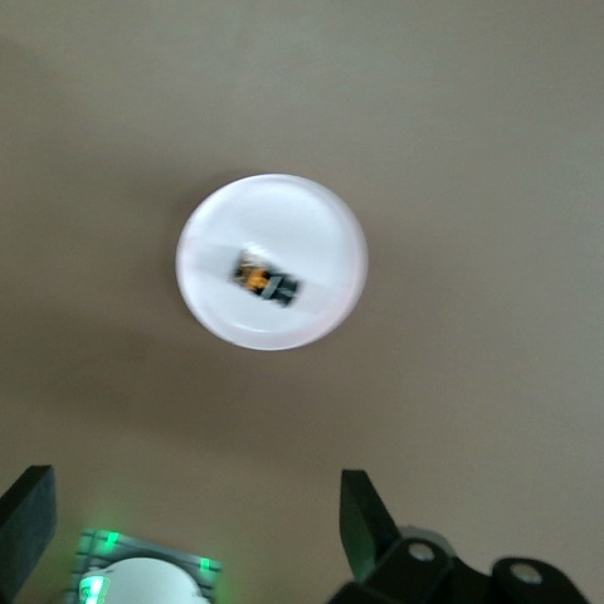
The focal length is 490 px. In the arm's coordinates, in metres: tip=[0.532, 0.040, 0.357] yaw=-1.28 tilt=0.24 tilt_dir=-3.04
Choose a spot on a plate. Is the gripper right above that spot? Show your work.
Plate: at (327, 225)
Where the gripper would land: (236, 242)
Offset right in the image ~ 0.091 m
Offset up in the image ~ 0.018 m
Image right, in the arm's axes = (cos(yaw), sin(yaw)) = (cos(-1.28), sin(-1.28)) = (0.287, -0.958)
Image up, in the arm's axes = (-sin(yaw), cos(yaw)) = (0.958, 0.287)
Move = offset right * image right + offset up * image up = 0.091 * (0.287, -0.958) + 0.018 * (0.958, 0.287) = (0.043, -0.082) m
New position = tip + move = (0.532, 0.040) + (0.043, -0.082) = (0.575, -0.042) m
Length of the move = sqrt(0.043**2 + (-0.082)**2) = 0.093 m
Lined up (within 0.02 m)? 0.093 >= 0.02, so no
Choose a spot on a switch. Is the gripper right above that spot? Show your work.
Switch: at (266, 278)
Where the gripper would land: (236, 242)
Offset right in the image ~ 0.030 m
Offset up in the image ~ -0.030 m
Image right, in the arm's axes = (cos(yaw), sin(yaw)) = (cos(-1.28), sin(-1.28)) = (0.287, -0.958)
Image up, in the arm's axes = (-sin(yaw), cos(yaw)) = (0.958, 0.287)
Move = offset right * image right + offset up * image up = 0.030 * (0.287, -0.958) + (-0.030) * (0.958, 0.287) = (-0.020, -0.037) m
New position = tip + move = (0.532, 0.040) + (-0.020, -0.037) = (0.512, 0.003) m
Length of the move = sqrt((-0.020)**2 + (-0.037)**2) = 0.042 m
Lined up (within 0.02 m)? 0.042 >= 0.02, so no
